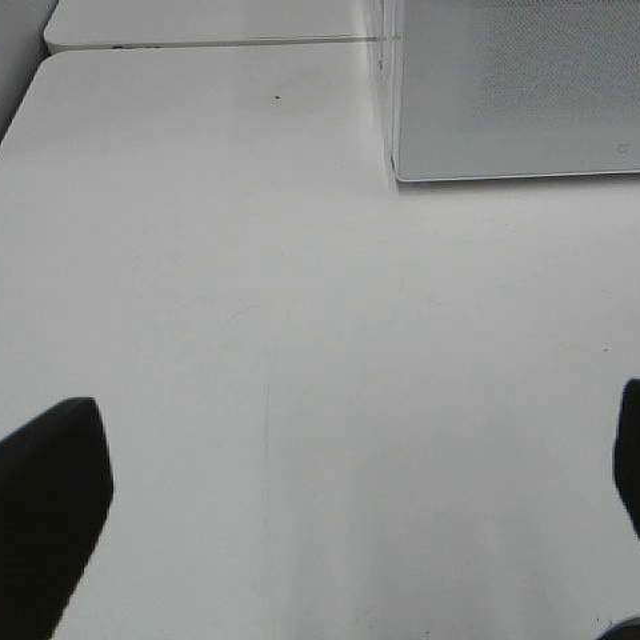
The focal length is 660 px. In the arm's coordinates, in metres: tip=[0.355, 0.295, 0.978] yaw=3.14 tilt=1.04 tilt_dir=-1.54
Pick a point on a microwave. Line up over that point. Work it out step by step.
Microwave: at (579, 94)
Going straight down, the gripper lands: below the image
Error right in the image ≈ 0.156 m
Error up in the image ≈ 0.373 m
Image right, in the arm's axes = (cos(yaw), sin(yaw)) = (cos(3.14), sin(3.14)) = (-1.000, 0.002)
Image up, in the arm's axes = (-sin(yaw), cos(yaw)) = (-0.002, -1.000)
Move = error right × image right + error up × image up = 0.156 × (-1.000, 0.002) + 0.373 × (-0.002, -1.000) = (-0.157, -0.373) m
Target = tip + move = (0.355, 0.295) + (-0.157, -0.373) = (0.198, -0.078) m
Length of the move = √((-0.157)² + (-0.373)²) = 0.405 m
Lined up before moving (within 0.02 m)? 0.405 ≥ 0.02, so no
